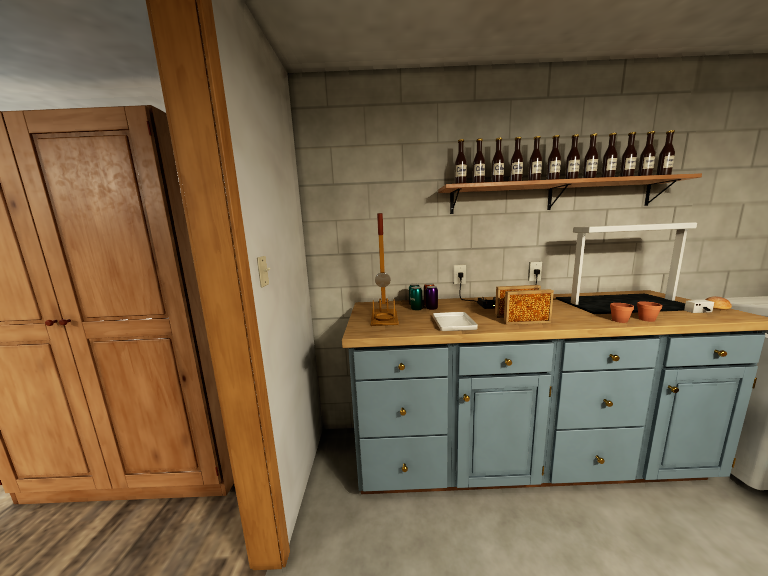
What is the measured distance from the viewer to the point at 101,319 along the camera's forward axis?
124.8cm

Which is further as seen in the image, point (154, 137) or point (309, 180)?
point (309, 180)

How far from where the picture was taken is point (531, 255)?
1687mm

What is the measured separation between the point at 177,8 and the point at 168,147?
1.888 feet

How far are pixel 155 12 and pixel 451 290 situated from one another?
1.608 metres

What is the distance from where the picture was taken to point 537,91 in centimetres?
150.3

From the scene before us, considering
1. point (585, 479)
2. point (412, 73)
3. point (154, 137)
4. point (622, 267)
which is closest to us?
point (154, 137)

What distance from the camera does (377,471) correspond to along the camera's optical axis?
1.304 m

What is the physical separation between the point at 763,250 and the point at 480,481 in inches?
87.05

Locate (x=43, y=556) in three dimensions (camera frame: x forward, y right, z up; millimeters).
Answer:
(1217, -1491, -1176)

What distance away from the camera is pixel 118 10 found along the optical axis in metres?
1.027

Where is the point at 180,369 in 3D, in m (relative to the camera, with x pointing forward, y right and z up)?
(1.290, -0.945, -0.378)

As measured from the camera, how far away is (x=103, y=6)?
3.303ft

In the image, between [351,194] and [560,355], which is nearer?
[560,355]

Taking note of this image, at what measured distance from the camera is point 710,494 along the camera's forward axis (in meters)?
1.364

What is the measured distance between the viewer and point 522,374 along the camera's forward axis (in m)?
1.222

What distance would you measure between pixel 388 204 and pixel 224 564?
183.7cm

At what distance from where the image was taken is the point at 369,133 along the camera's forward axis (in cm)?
153.9

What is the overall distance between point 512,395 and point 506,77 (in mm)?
1625

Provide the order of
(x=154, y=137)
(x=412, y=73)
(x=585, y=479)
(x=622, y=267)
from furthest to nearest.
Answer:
(x=622, y=267) > (x=412, y=73) > (x=585, y=479) > (x=154, y=137)

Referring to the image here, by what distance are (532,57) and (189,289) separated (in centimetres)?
203.2

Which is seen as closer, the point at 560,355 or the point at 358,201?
the point at 560,355

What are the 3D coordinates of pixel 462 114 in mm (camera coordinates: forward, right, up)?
(1523, 430, 951)
